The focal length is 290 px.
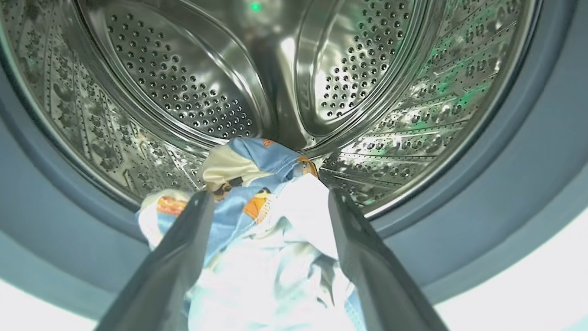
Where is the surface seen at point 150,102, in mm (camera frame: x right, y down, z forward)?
(-223, -97, 429)

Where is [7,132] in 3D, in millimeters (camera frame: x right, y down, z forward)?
(-136, -15, 125)

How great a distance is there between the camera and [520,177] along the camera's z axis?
16.7cm

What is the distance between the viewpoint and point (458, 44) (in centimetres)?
34.7

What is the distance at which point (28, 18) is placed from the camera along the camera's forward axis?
250 mm

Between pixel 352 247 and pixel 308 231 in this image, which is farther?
pixel 308 231

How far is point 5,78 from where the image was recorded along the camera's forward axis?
128 millimetres

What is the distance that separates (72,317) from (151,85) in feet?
1.156

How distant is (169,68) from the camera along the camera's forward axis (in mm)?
408

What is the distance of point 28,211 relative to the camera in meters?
0.126

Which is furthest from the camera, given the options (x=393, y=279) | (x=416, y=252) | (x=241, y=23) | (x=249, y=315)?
(x=241, y=23)

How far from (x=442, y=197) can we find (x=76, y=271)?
227mm

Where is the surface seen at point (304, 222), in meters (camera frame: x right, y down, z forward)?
(0.005, 0.031, 0.163)

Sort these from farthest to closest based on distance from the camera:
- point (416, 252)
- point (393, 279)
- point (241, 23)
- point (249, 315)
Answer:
point (241, 23)
point (416, 252)
point (249, 315)
point (393, 279)

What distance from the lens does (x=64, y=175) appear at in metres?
0.162

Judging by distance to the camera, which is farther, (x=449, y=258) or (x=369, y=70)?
(x=369, y=70)

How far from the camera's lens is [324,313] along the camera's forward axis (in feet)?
0.523

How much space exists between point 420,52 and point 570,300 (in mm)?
339

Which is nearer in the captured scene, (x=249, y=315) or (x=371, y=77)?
(x=249, y=315)

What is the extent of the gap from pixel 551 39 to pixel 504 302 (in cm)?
16.8

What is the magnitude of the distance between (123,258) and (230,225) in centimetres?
6.6

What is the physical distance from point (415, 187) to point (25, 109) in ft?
0.864

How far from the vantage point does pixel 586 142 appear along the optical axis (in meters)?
0.135
